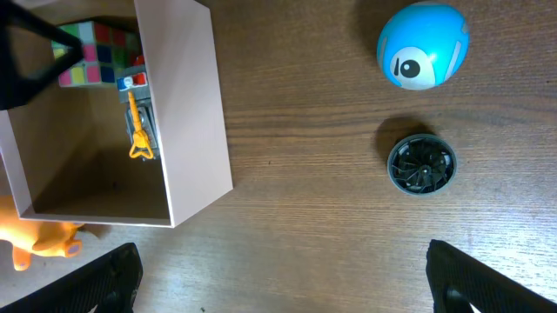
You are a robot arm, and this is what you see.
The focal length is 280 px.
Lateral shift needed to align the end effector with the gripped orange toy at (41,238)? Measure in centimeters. left by 29.0 cm
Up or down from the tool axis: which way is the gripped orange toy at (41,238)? down
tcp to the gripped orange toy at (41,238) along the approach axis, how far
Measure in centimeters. 19.6 cm
